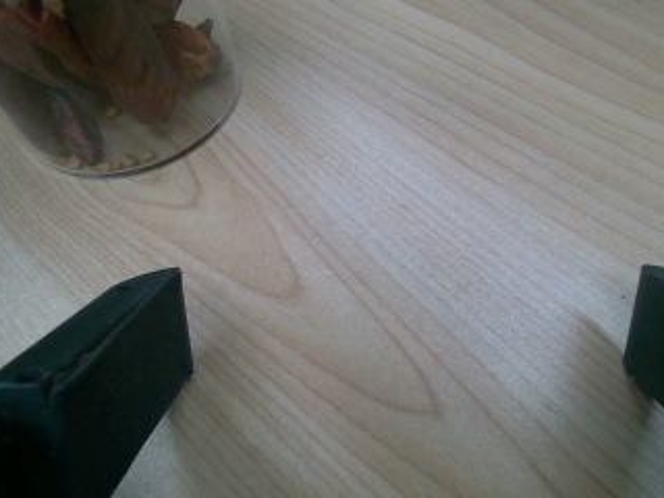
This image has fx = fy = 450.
**If I'm looking through this camera, how far away is the surface at x=38, y=137?
A: 7 cm B: 12 cm**
B

**If I'm looking through this camera, how far away is the surface at x=362, y=67?
A: 52 cm B: 14 cm C: 103 cm D: 27 cm**
B

**If I'm looking through this camera, how far away is the surface at x=125, y=198?
A: 12 cm B: 17 cm**
A

**If I'm looking through this camera, how far away is the surface at x=7, y=34?
A: 9 cm B: 19 cm**
A

**If I'm looking through this camera, how far away is the surface at x=63, y=306?
A: 11 cm B: 19 cm**
A

**If I'm looking through this camera, how far away is the surface at x=206, y=30?
A: 12 cm B: 34 cm C: 20 cm**
A

**Check: the surface at x=519, y=148 nearer than 20 cm to camera?
A: No B: Yes**
B

